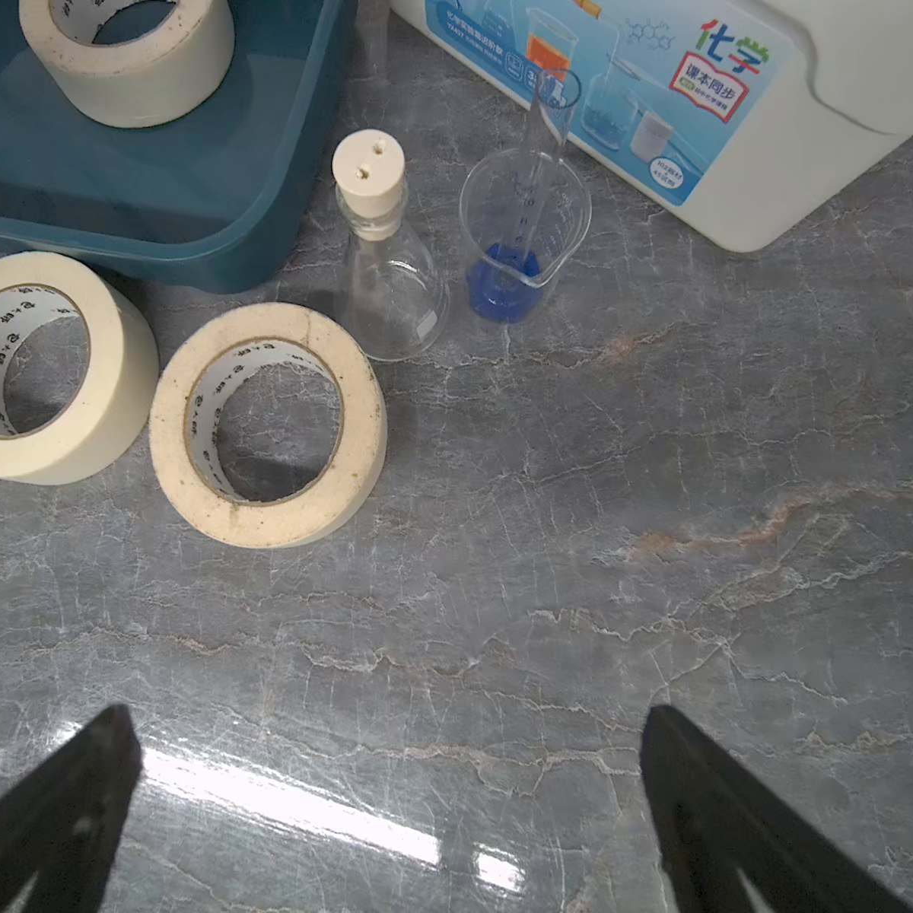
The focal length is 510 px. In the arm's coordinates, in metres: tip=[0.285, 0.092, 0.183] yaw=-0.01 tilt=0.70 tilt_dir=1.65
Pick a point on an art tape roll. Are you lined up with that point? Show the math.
Art tape roll: at (253, 337)
Spot straight below the gripper: (413, 633)
Error right in the image ~ -0.080 m
Error up in the image ~ 0.137 m
Image right, in the arm's axes = (cos(yaw), sin(yaw)) = (cos(-0.01), sin(-0.01)) = (1.000, -0.010)
Image up, in the arm's axes = (-sin(yaw), cos(yaw)) = (0.010, 1.000)
Move = error right * image right + error up * image up = -0.080 * (1.000, -0.010) + 0.137 * (0.010, 1.000) = (-0.079, 0.138) m
Target = tip + move = (0.285, 0.092) + (-0.079, 0.138) = (0.206, 0.230) m
Distance to move = sqrt((-0.079)**2 + 0.138**2) = 0.159 m
Lined up (within 0.02 m)? 0.159 >= 0.02, so no
